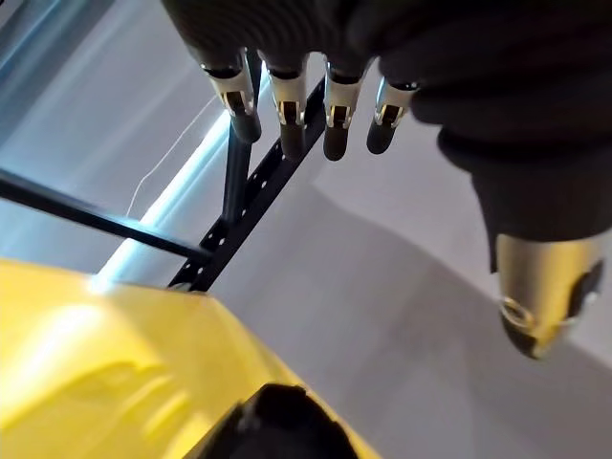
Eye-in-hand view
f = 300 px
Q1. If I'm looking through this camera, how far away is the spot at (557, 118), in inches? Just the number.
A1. 3.0

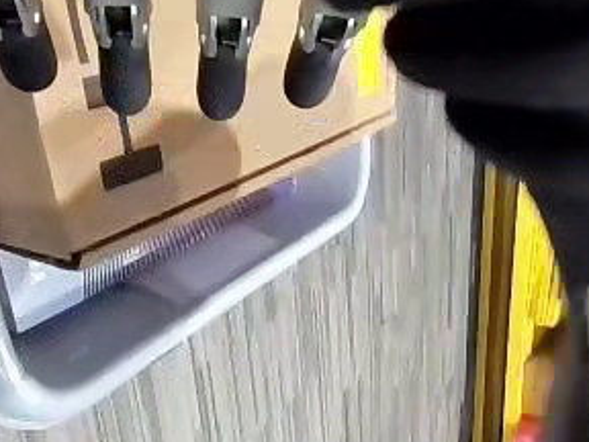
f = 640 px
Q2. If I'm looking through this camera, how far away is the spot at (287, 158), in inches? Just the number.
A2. 16.2

